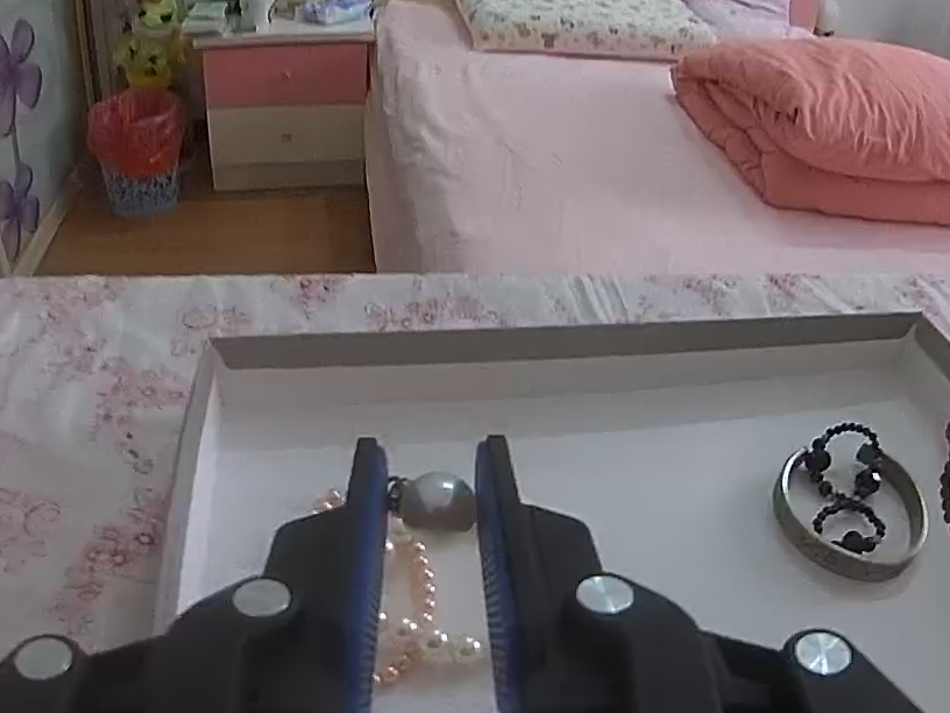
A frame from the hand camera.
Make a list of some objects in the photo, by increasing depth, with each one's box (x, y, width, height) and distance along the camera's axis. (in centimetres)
- pearl necklace: [311, 489, 174, 198]; 18.7 cm
- round metal dish: [773, 451, 156, 132]; 20.1 cm
- black bead bracelet: [801, 422, 84, 79]; 24.2 cm
- red trash bin: [86, 90, 100, 127]; 166.7 cm
- pink nightstand: [196, 22, 179, 169]; 179.5 cm

